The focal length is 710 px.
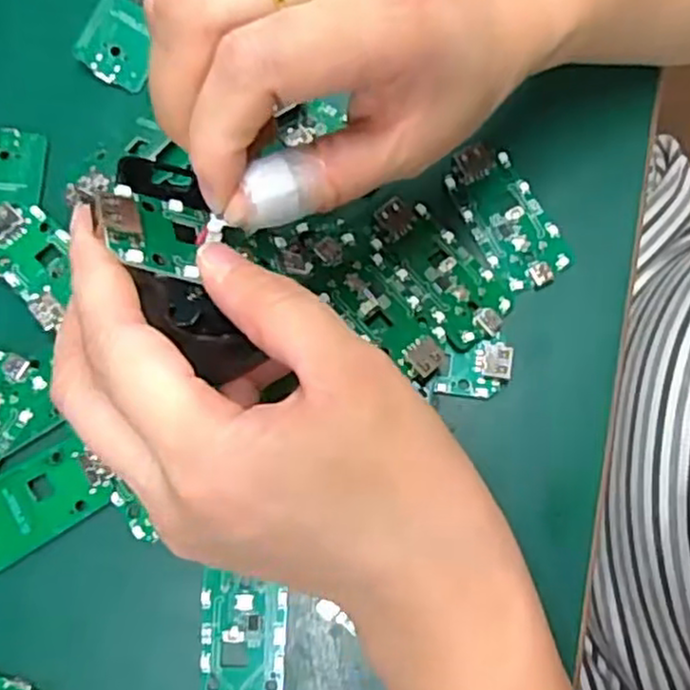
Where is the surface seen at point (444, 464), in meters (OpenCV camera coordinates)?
(0.024, 0.029, 0.167)

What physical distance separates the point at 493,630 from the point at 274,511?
62mm

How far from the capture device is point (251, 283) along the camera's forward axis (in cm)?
18.1

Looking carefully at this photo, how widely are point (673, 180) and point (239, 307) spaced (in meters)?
0.339

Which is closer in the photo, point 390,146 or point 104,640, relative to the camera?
point 390,146

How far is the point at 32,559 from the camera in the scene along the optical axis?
257 millimetres

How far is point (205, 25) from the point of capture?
0.165 meters

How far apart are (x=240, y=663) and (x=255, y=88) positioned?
19.3cm

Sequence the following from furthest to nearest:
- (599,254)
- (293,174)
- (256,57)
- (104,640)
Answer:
(599,254)
(104,640)
(293,174)
(256,57)

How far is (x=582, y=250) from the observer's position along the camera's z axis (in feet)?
0.945

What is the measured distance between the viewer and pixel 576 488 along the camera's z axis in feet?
0.899

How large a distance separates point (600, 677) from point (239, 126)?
355mm

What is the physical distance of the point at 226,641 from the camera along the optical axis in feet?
0.814

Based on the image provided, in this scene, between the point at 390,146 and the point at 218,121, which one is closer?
the point at 218,121

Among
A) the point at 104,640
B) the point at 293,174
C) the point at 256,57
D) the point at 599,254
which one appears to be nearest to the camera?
the point at 256,57

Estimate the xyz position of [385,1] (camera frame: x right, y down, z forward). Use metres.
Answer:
(0.010, -0.082, 0.172)

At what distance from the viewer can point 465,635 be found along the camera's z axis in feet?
0.549

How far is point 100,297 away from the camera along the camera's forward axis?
16.7cm

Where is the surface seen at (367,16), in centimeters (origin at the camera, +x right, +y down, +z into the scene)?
(0.5, -7.7, 17.1)

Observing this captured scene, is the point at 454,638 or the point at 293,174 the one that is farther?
the point at 293,174

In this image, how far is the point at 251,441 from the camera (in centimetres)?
15.3

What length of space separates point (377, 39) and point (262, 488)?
109mm

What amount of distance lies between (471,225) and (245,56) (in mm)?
149
